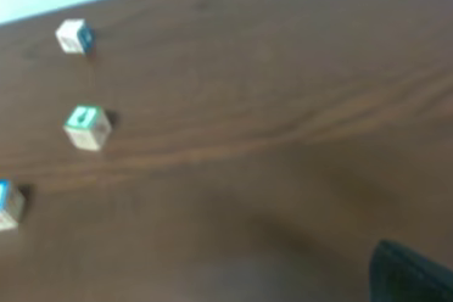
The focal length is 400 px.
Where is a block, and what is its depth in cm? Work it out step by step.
Pixel: (89, 128)
Edge pixels: (78, 147), (98, 107)
Apparent size = sqrt((98 - 78)**2 + (147 - 107)**2) = 45 px
True size ~ 4.5 cm
Depth = focal length * true size / apparent size = 400 * 4.5 / 45 = 40.0 cm
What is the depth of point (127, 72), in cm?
45.7
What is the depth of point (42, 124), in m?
0.427
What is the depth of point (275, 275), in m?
0.267
